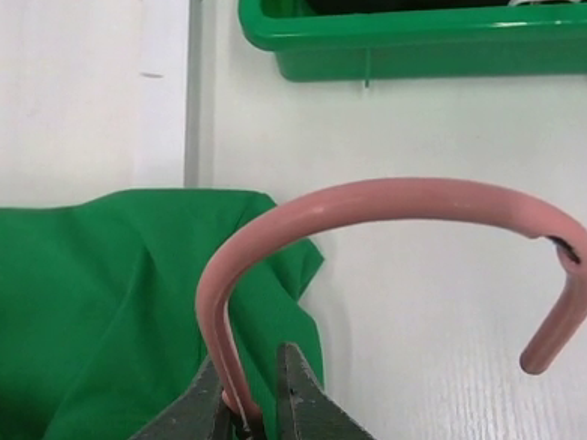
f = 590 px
the point at <221, 17> distance from viewpoint: 37 centimetres
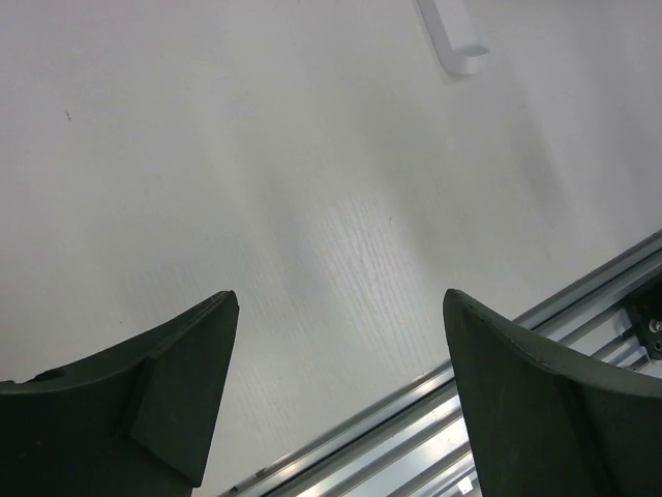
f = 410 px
the point at <299, 104> distance from viewpoint: 31 centimetres
